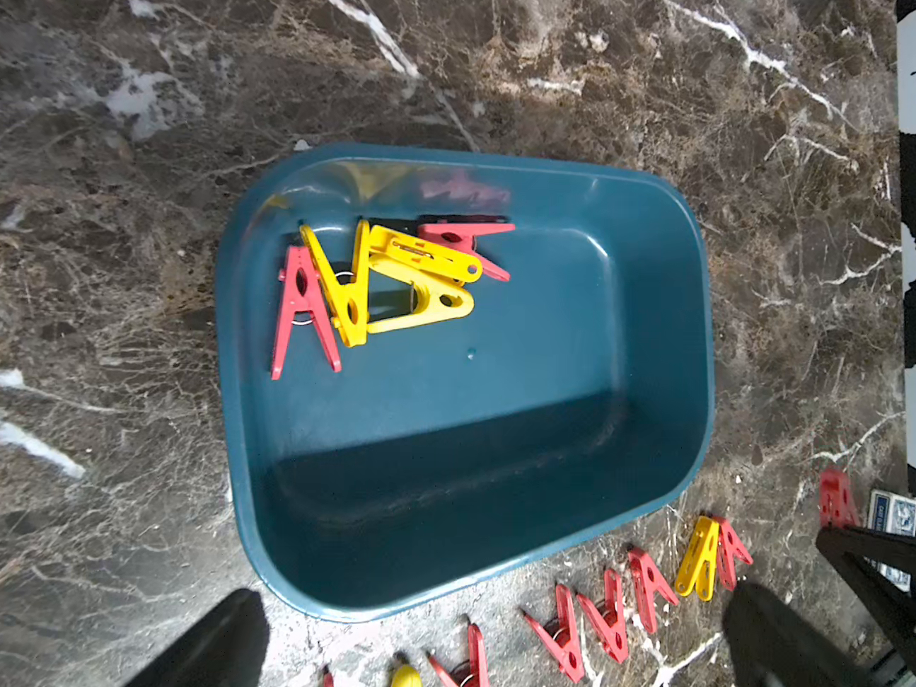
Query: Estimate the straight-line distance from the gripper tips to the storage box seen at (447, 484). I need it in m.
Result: approx 0.162 meters
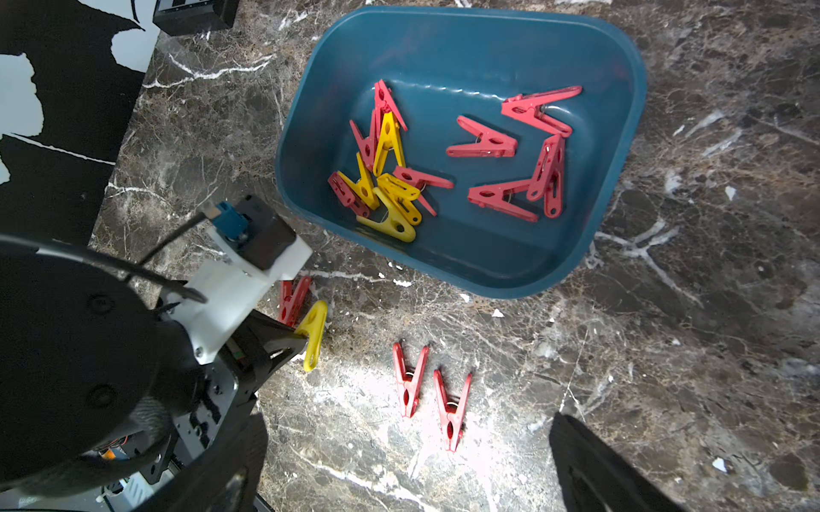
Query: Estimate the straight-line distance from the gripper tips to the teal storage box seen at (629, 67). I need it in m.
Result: approx 0.203 meters
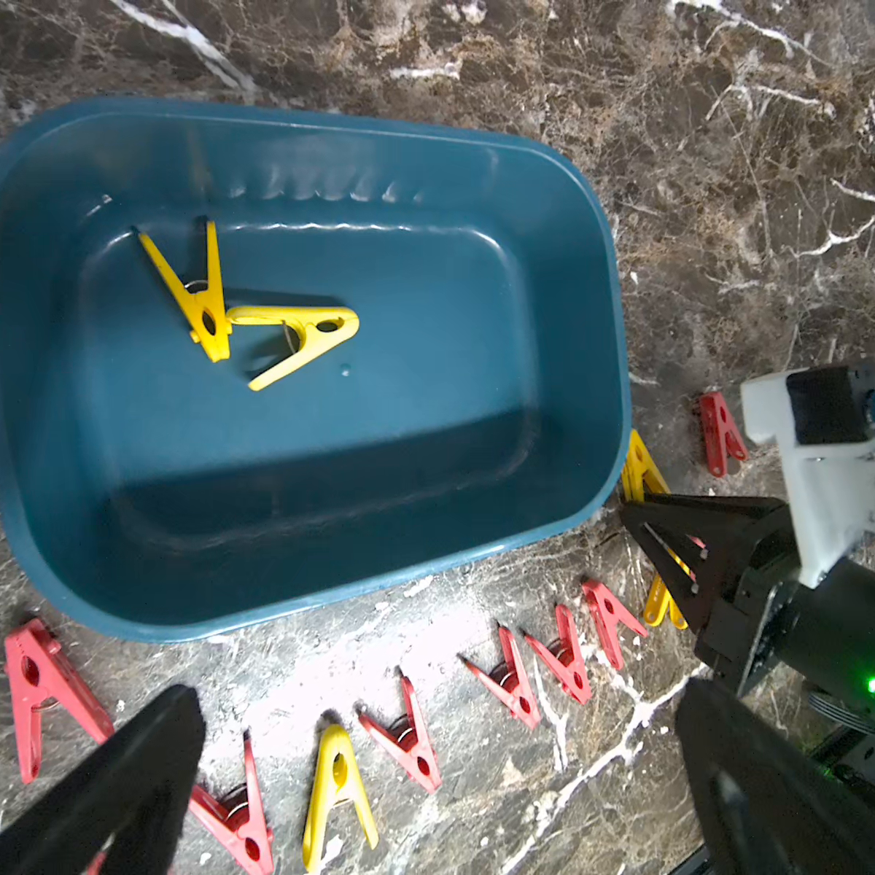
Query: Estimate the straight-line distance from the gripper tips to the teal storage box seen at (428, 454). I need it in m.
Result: approx 0.172 meters
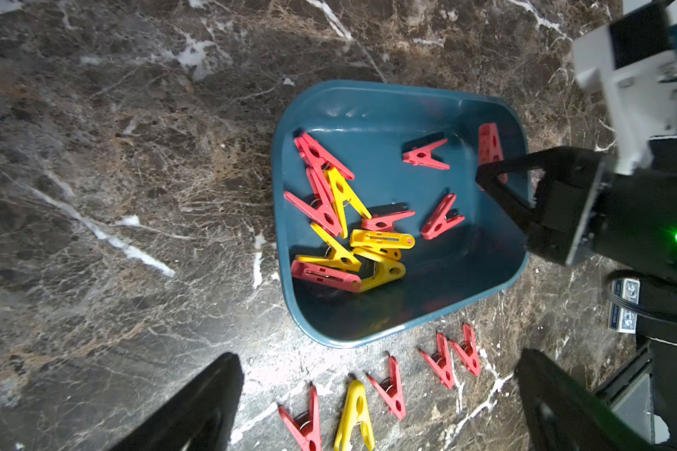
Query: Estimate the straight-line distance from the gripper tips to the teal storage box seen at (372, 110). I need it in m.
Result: approx 0.183 meters
